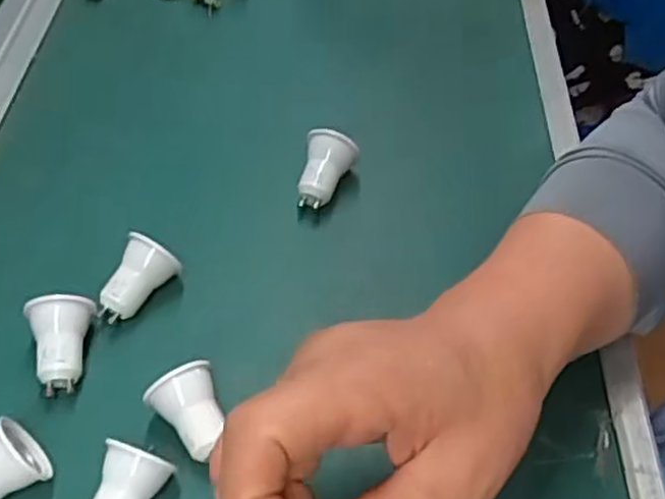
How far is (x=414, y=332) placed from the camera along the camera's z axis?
246mm

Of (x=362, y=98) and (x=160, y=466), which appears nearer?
(x=160, y=466)

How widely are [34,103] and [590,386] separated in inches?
16.86

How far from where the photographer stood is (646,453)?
339mm

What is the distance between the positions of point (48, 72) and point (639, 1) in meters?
0.589

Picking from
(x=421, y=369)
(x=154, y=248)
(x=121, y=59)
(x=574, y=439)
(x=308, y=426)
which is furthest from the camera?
(x=121, y=59)

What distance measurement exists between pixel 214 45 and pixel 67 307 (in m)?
0.312

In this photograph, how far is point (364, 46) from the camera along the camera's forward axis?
2.052 ft

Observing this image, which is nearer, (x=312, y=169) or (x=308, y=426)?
(x=308, y=426)

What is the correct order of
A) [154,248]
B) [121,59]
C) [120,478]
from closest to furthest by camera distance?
1. [120,478]
2. [154,248]
3. [121,59]

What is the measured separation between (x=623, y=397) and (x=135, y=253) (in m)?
0.258

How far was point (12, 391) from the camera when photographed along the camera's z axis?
0.359 meters

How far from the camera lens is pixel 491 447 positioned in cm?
23.7

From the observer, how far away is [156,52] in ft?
1.943

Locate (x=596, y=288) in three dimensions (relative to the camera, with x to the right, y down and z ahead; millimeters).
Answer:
(108, 16, 293)

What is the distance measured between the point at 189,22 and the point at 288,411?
0.459 metres

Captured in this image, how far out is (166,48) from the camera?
59.5 centimetres

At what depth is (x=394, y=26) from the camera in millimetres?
624

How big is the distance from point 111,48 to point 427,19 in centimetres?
26.9

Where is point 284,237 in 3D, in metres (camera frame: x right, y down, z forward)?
(-0.043, -0.011, 0.645)

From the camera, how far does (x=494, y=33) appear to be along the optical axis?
2.137 ft

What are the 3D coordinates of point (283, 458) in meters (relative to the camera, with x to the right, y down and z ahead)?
(-0.014, 0.060, 0.207)

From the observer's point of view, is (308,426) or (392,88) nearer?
(308,426)
